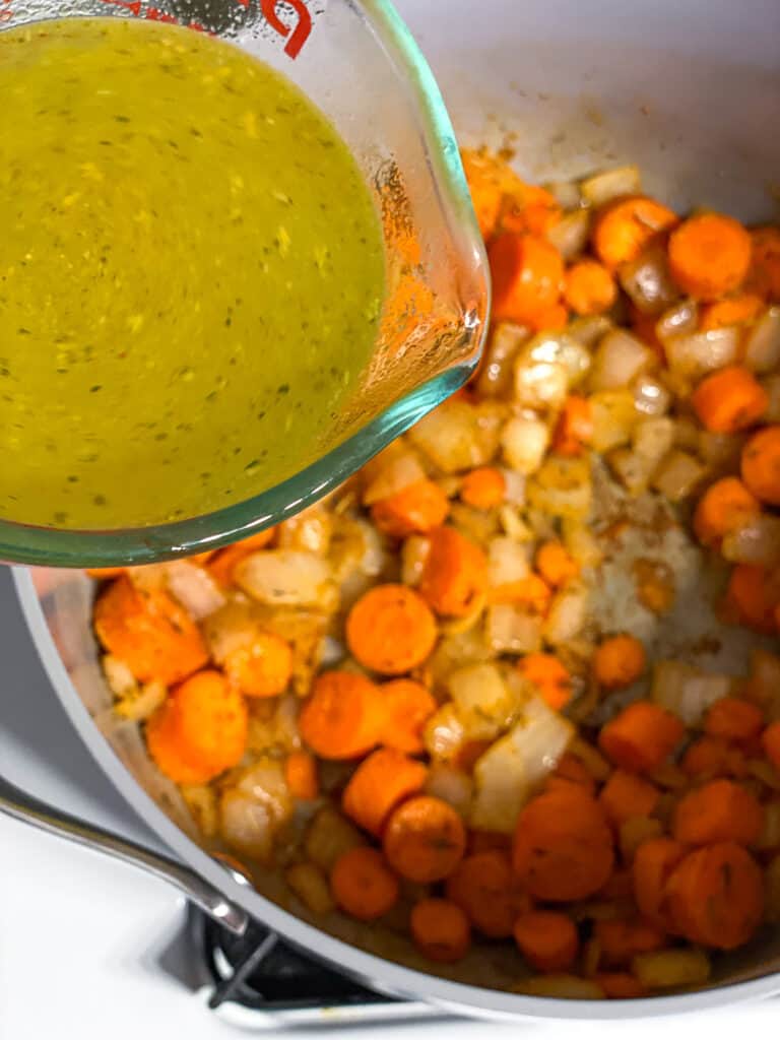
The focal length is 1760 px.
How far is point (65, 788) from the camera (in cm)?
44.5
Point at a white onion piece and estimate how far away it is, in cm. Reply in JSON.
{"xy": [702, 351], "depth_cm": 48.0}
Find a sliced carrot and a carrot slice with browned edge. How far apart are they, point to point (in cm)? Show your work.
Sliced carrot: at (147, 633), depth ≈ 43.6 cm
Carrot slice with browned edge: at (563, 846), depth ≈ 42.6 cm
Offset in the image plane ≈ 11.4 cm
Depth offset = 43.6 − 42.6 = 1.0 cm
Straight-line distance = √(offset in the image plane² + depth offset²) = √(11.4² + 1.0²) = 11.4 cm
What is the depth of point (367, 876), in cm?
42.9
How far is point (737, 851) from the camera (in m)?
0.420
